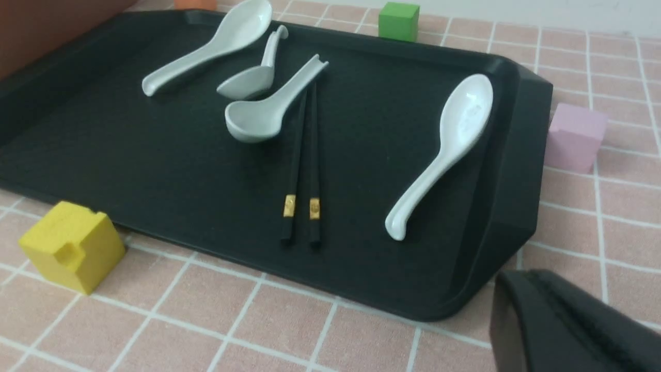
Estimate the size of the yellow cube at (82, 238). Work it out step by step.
Actual span ≈ 5.4 cm
Edges: (44, 277), (106, 214)
Span in pixels = √((106 - 44)² + (277 - 214)²) = 88 px
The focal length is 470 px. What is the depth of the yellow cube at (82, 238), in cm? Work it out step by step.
Depth = focal length · actual span / span in pixels = 470 · 5.4 / 88 = 28.8 cm
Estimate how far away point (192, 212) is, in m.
0.326
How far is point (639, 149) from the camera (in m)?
0.373
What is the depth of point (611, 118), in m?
0.404
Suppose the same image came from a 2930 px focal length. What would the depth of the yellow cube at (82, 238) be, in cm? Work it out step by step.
Depth = focal length · actual span / span in pixels = 2930 · 5.4 / 88 = 179.8 cm
